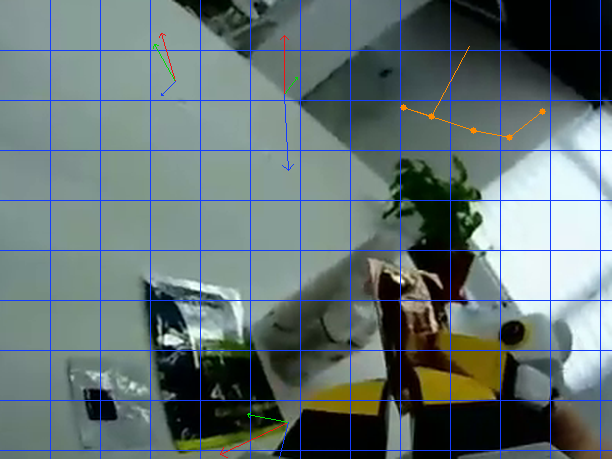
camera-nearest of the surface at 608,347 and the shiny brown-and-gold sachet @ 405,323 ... shiny brown-and-gold sachet @ 405,323
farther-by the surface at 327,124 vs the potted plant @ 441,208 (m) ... 2.5
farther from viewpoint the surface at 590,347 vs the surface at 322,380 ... surface at 590,347
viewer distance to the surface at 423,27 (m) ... 3.1
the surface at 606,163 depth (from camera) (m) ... 1.7
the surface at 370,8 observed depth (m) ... 2.5
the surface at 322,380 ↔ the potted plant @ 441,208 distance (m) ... 0.8
